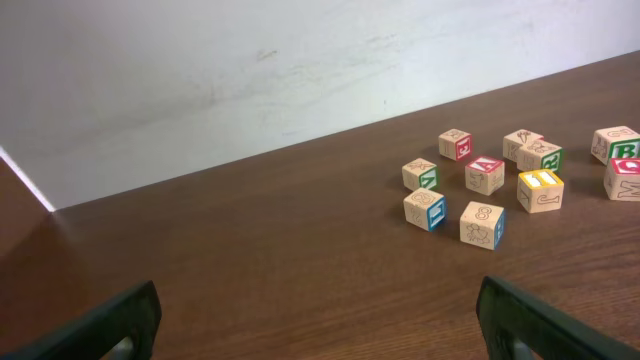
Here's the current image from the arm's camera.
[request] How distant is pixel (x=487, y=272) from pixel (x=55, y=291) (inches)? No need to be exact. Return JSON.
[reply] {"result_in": 20}
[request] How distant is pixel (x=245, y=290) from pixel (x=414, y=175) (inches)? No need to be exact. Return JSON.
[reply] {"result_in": 9}
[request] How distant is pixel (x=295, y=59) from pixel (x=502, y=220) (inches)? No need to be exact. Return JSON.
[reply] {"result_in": 16}
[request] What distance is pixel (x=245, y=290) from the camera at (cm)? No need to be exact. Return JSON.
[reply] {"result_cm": 34}
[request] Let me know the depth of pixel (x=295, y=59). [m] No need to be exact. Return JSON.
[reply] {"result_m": 0.55}
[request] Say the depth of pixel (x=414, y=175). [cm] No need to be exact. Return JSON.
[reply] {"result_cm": 39}
